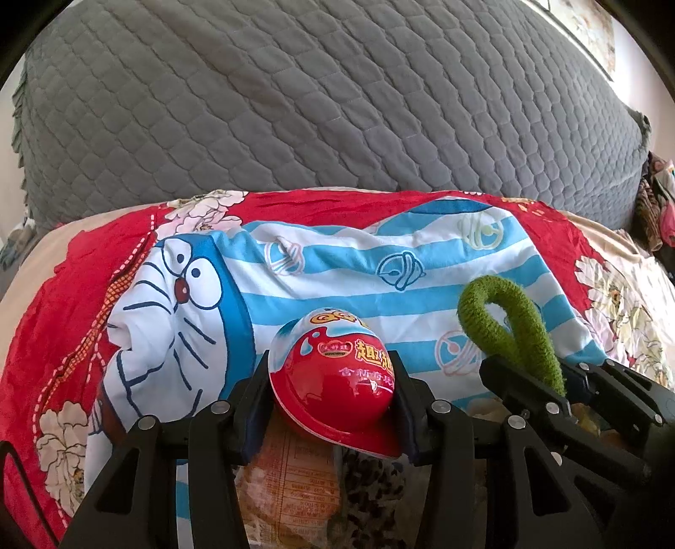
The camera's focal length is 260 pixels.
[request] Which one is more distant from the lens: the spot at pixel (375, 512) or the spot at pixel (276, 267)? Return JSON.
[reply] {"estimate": "spot at pixel (276, 267)"}
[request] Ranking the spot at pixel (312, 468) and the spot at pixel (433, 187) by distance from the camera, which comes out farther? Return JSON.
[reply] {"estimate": "spot at pixel (433, 187)"}
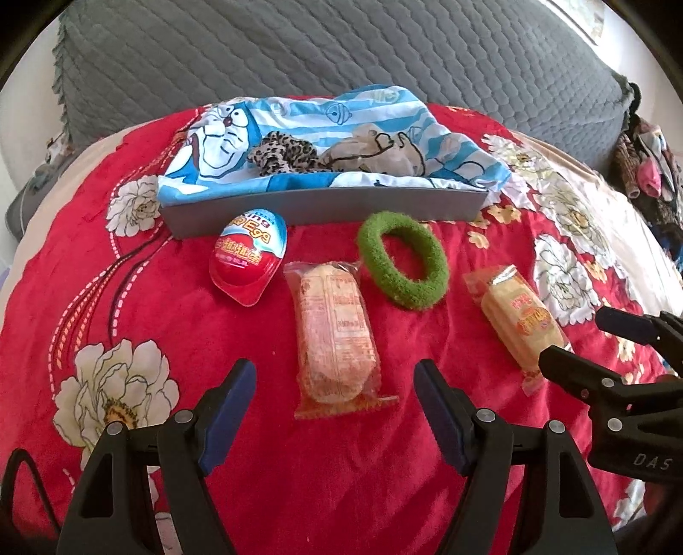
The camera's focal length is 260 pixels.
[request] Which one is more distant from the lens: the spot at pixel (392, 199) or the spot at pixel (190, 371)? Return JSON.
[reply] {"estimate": "spot at pixel (392, 199)"}
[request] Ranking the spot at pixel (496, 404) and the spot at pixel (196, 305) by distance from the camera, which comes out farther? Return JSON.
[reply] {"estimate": "spot at pixel (196, 305)"}
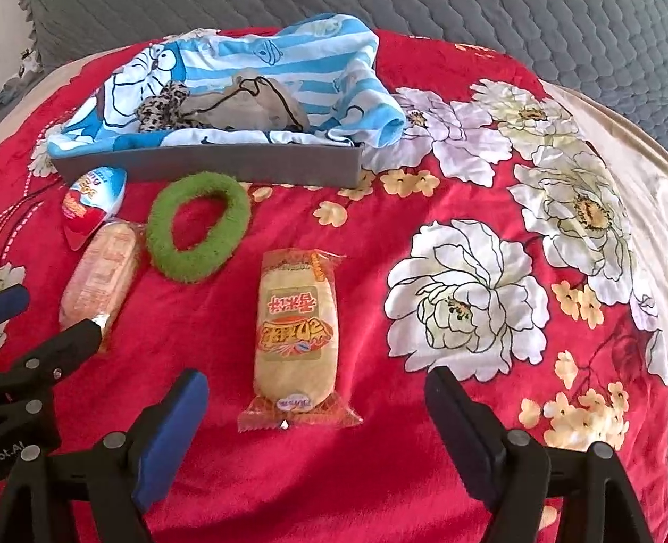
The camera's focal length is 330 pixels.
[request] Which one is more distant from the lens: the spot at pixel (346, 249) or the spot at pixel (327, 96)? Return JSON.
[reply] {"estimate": "spot at pixel (327, 96)"}
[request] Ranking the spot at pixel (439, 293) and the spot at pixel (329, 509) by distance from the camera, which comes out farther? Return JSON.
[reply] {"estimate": "spot at pixel (439, 293)"}
